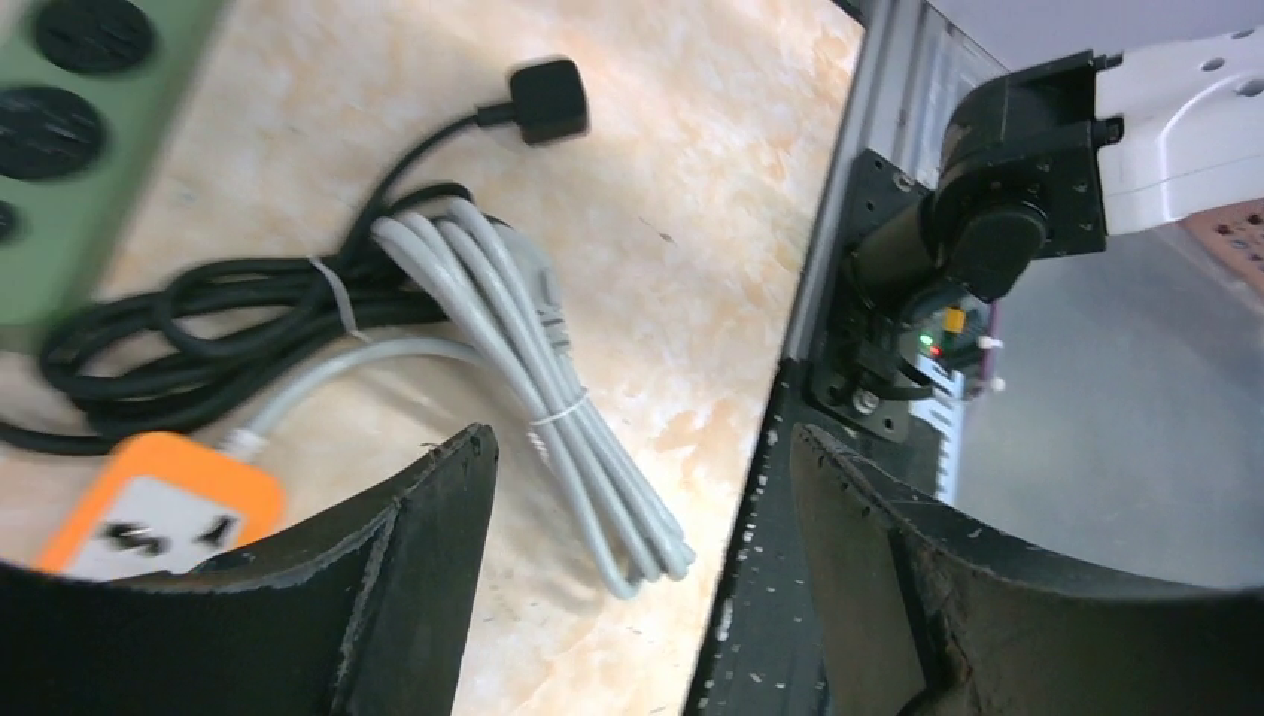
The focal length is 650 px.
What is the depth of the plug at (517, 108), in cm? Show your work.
True size ≈ 5.3 cm
Endpoints: (477, 117), (585, 93)
Size in the image = √((585 − 477)² + (117 − 93)²) = 111 px
Depth = focal length × true size ÷ size in the image = 650 × 5.3 ÷ 111 = 31.0 cm
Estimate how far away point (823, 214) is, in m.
0.41
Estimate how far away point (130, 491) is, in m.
0.19
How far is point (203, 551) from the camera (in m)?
0.19
